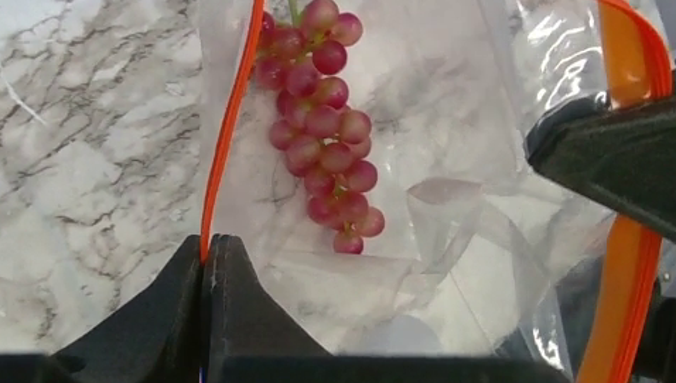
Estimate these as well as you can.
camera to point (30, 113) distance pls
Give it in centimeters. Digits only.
27.4
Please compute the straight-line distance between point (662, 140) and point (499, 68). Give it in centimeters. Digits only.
34.9
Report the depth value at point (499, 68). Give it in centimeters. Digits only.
48.7
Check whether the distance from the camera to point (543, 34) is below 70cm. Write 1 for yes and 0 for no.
1
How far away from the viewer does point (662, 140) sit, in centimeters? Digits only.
15.1
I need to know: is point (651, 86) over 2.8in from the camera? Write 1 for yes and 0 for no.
1
